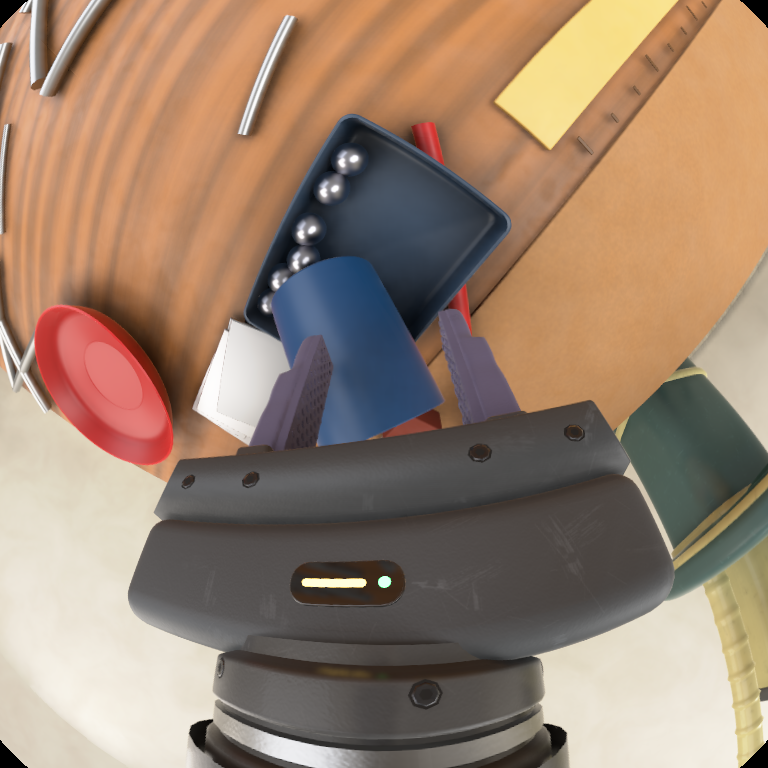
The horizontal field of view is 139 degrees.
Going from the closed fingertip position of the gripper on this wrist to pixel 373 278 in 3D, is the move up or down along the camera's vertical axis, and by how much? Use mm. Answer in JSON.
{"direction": "up", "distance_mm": 47}

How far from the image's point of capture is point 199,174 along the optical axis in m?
0.195

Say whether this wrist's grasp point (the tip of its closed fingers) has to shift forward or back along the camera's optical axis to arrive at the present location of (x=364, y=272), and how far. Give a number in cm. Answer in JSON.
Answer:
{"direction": "forward", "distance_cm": 4.2}

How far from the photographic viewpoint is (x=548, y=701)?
0.846 metres

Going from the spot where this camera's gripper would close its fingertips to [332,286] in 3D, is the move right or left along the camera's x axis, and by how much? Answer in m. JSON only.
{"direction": "left", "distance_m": 0.030}

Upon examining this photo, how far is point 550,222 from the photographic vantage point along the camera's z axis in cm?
21.7

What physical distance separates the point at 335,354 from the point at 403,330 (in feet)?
0.157

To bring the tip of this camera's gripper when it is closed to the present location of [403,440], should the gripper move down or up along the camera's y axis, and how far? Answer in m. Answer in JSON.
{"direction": "down", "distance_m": 0.033}

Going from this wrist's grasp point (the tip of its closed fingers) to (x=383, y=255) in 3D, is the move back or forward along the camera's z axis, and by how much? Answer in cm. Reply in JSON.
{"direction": "forward", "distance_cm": 8.0}

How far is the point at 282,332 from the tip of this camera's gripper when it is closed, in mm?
79

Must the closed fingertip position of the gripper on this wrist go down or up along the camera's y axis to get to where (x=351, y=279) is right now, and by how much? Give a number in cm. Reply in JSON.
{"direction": "up", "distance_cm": 4.2}

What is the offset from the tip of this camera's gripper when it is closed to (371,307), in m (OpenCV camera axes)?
(-0.007, -0.024, 0.032)

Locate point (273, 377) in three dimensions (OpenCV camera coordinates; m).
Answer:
(-0.111, -0.007, 0.303)

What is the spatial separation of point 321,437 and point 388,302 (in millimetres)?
94

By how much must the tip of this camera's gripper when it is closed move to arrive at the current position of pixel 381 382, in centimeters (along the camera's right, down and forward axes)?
(-0.1, 2.1, 2.0)

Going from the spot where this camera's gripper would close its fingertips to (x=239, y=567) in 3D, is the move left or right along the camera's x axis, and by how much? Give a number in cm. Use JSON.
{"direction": "left", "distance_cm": 2.6}

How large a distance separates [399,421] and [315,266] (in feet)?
0.347

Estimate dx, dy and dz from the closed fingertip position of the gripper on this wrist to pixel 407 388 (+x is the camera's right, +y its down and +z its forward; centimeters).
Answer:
(1.3, 2.4, 2.3)

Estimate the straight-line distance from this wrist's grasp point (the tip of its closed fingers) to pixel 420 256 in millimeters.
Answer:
112

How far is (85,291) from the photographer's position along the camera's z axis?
24.7 cm
